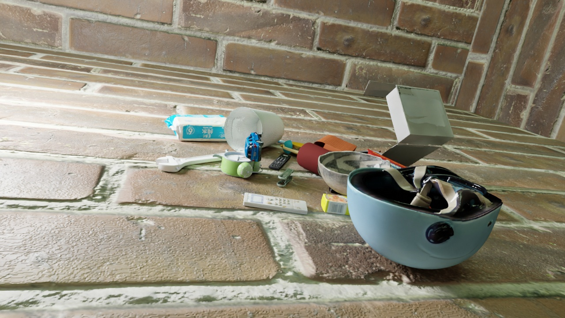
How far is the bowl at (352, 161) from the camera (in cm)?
94.8
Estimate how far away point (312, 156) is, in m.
1.091
